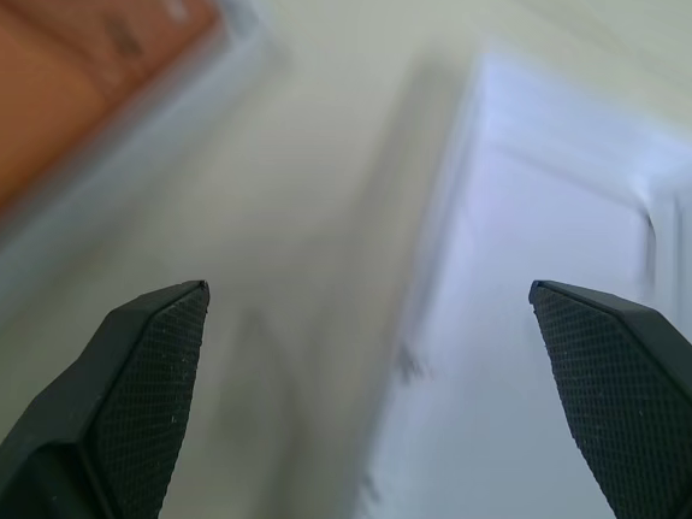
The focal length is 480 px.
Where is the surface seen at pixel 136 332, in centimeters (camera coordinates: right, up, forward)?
(-3.1, -1.1, 6.9)

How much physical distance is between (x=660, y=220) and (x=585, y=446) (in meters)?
0.147

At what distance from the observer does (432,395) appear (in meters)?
0.133

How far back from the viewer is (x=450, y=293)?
0.486ft

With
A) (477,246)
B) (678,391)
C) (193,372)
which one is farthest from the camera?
(477,246)

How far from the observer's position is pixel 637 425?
0.228 ft

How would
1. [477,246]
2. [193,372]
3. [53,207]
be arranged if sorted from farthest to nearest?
1. [477,246]
2. [53,207]
3. [193,372]

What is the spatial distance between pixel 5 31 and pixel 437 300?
14.3 cm

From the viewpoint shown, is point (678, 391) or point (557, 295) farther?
point (557, 295)

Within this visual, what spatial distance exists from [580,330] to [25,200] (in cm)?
12.1

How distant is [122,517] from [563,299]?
0.082 m

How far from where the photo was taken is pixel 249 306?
13.1 cm

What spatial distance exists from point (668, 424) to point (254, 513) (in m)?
0.086

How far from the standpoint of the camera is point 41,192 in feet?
0.359

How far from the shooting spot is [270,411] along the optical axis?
0.395 ft

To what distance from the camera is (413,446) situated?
0.412 feet

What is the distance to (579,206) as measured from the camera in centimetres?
18.1

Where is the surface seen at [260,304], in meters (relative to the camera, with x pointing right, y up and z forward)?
(-0.024, -0.013, 0.133)

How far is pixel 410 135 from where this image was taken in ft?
0.575

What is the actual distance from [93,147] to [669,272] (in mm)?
200

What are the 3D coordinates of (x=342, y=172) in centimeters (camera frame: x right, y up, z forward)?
(-0.1, 2.9, 16.1)

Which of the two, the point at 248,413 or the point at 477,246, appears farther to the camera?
the point at 477,246

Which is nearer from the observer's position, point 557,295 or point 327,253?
point 557,295
